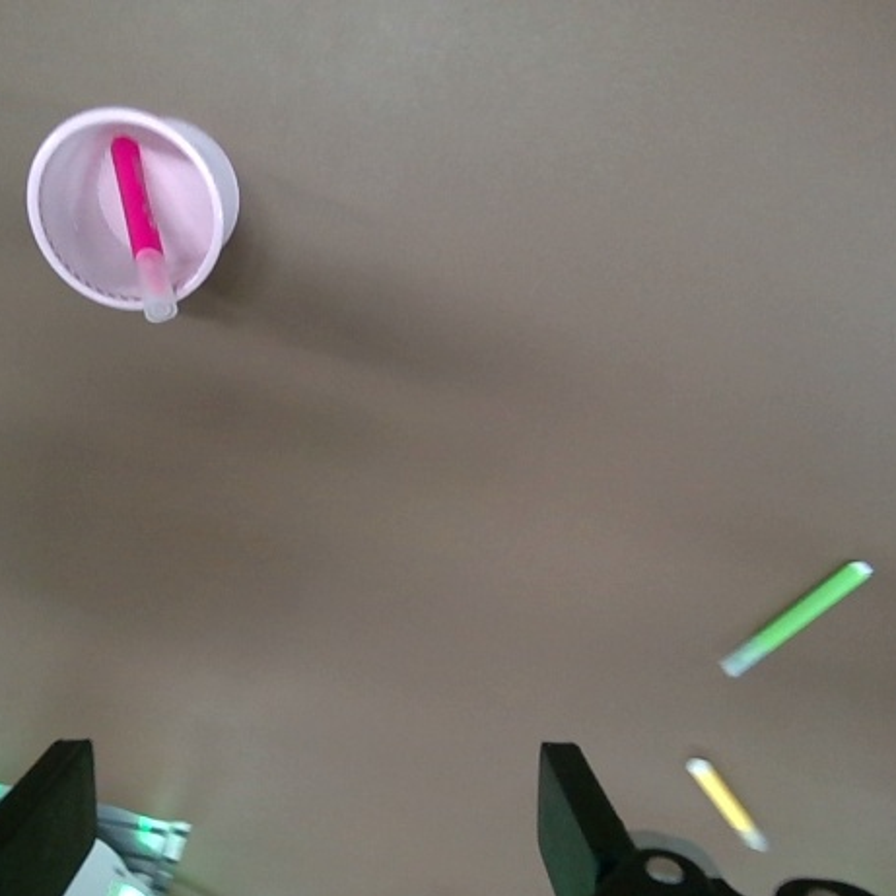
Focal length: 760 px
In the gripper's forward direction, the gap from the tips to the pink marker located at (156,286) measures 20.9 cm.
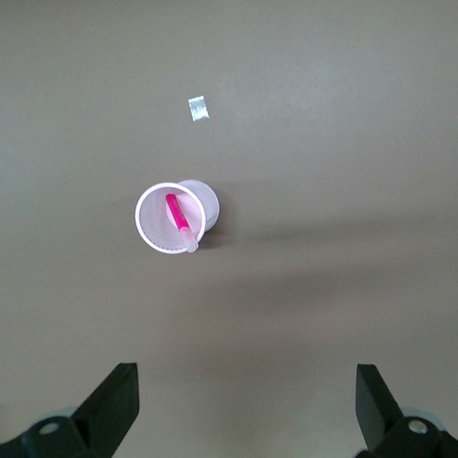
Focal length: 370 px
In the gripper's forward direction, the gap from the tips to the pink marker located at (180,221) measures 33.6 cm.
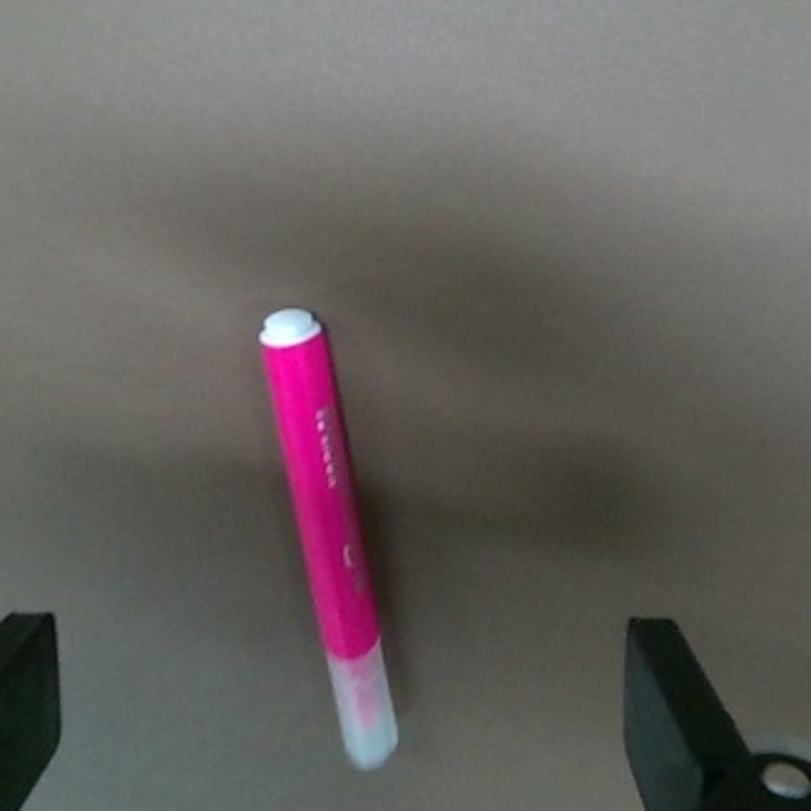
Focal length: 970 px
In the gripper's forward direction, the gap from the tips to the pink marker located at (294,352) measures 7.8 cm.
